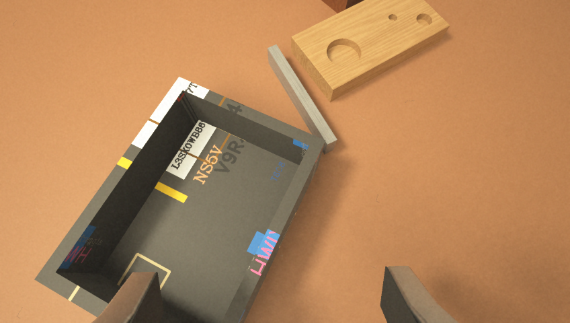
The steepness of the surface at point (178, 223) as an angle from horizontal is 0°.
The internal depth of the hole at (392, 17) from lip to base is 0.5 centimetres.
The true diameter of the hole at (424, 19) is 1.3 centimetres.
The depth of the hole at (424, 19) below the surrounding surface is 0.6 centimetres.
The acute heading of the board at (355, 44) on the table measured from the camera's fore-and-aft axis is 58°.
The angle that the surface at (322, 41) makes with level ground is 0°.
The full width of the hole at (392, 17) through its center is 0.7 centimetres.
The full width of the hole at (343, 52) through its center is 2.7 centimetres.
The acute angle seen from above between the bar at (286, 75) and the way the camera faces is 27°.
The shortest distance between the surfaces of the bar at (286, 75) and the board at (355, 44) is 1.5 centimetres.
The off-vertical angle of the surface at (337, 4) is 0°.
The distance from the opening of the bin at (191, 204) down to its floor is 4.0 centimetres.
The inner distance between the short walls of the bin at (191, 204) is 12.3 centimetres.
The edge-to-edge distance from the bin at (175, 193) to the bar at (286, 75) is 1.1 centimetres.
